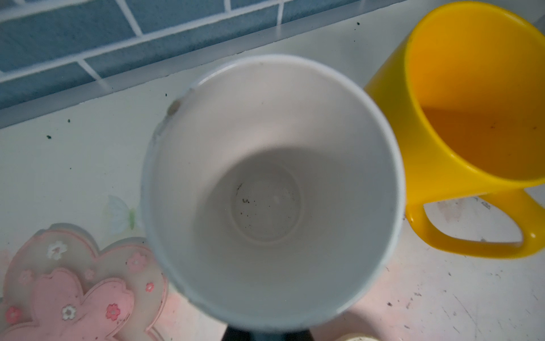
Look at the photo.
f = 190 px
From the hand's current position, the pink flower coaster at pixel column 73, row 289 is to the left.
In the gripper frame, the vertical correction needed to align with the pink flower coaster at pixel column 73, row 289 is 1.7 in down.
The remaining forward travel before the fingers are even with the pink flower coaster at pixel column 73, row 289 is 1.4 in.
